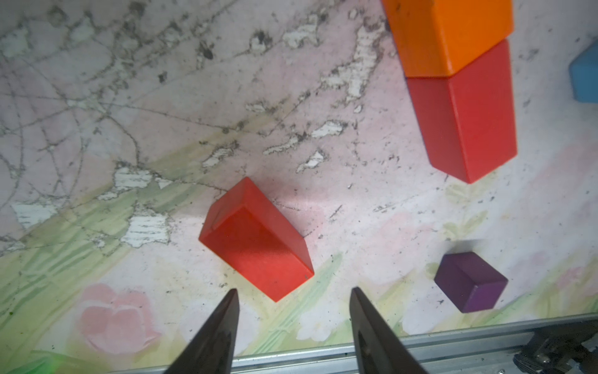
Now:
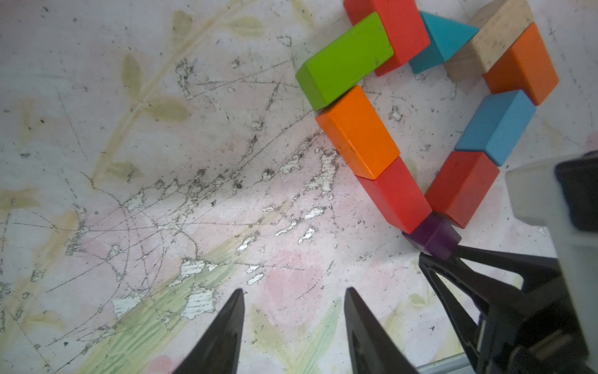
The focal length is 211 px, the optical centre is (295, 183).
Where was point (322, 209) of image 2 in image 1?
[341, 127]
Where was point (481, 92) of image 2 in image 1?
out of view
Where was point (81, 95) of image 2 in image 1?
out of view
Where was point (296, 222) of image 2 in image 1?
[298, 140]
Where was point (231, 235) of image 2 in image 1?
[193, 140]
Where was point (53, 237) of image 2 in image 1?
out of view
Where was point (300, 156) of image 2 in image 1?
[321, 19]
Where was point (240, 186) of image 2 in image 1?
[210, 55]
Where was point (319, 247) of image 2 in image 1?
[325, 183]
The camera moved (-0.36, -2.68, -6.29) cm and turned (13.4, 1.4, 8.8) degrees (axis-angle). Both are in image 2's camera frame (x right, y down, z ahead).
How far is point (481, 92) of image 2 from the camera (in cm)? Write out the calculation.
In image 1: out of view, so can't triangulate
Depth ≈ 20.7 cm
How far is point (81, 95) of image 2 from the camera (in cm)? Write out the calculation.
In image 1: out of view, so can't triangulate
Depth ≈ 13.4 cm
